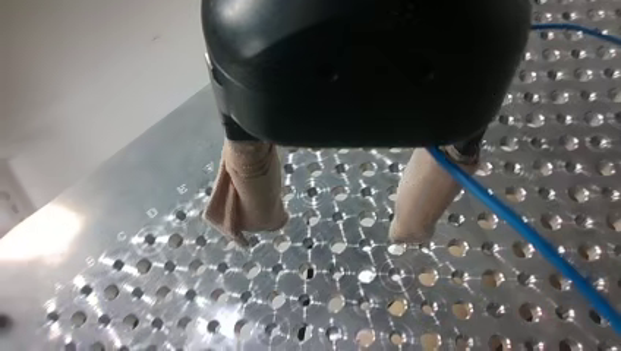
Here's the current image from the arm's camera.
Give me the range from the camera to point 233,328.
20.8 centimeters
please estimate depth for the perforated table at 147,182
24.9 centimeters
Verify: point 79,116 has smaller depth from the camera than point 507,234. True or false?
false
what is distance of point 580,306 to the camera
19.0 centimeters
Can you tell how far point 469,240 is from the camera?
21.0 centimeters
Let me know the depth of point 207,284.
21.9 centimeters
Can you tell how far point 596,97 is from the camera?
23.2 centimeters
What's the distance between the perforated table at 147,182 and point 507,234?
19.0 centimeters
